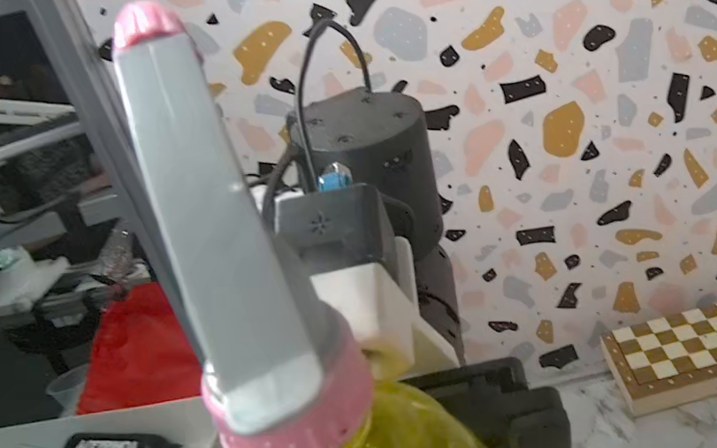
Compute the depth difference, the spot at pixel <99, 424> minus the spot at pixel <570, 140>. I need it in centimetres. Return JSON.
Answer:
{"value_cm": 15.8}
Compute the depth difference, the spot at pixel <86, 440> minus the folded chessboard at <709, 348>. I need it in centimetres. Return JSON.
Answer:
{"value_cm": 16.1}
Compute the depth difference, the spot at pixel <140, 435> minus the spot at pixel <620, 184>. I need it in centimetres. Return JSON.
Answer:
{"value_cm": 12.7}
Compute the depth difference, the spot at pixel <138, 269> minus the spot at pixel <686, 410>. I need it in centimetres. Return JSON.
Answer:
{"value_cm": 25.6}
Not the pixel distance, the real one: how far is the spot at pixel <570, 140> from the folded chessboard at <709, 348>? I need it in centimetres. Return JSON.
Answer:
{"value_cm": 30.7}
